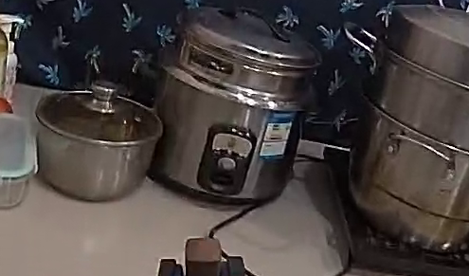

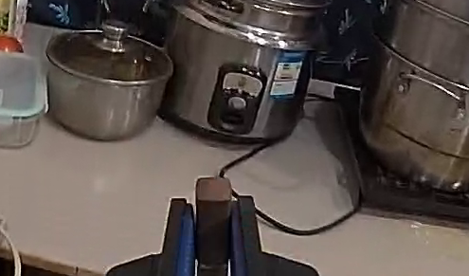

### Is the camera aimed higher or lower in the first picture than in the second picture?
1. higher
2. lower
1

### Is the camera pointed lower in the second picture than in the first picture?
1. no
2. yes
2

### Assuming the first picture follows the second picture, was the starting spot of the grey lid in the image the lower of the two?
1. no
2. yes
1

